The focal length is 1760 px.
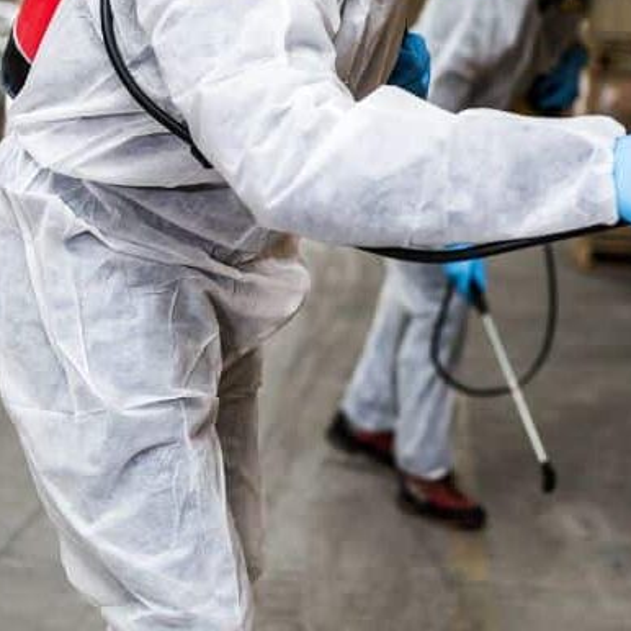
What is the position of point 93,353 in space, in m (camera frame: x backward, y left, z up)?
(-2.36, 0.29, -0.05)

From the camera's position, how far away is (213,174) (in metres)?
2.31

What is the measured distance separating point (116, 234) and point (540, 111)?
145 inches

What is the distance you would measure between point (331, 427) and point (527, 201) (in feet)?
13.7

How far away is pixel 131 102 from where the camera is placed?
7.47ft

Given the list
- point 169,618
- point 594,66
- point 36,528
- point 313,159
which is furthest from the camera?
point 594,66

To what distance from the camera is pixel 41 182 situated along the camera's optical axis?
2.39 m

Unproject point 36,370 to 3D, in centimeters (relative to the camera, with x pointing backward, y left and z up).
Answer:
(-243, 38, -7)

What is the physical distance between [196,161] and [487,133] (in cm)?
48

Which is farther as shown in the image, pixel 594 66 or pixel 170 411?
pixel 594 66

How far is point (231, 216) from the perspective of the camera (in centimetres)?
239

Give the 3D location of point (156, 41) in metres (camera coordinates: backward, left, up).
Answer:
(-2.04, 0.18, 0.32)

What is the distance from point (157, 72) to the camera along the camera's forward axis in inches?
86.7

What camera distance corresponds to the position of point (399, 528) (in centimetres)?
514

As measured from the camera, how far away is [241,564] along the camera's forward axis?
98.2 inches

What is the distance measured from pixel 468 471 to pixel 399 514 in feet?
2.01

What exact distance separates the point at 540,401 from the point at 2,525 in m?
2.61

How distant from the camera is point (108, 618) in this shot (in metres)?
2.43

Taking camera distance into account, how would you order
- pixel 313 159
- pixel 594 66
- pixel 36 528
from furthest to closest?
pixel 594 66 > pixel 36 528 > pixel 313 159

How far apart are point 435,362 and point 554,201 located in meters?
3.28

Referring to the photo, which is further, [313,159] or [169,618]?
[169,618]

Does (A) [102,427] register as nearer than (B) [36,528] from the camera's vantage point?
Yes

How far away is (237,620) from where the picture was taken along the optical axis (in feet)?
7.81
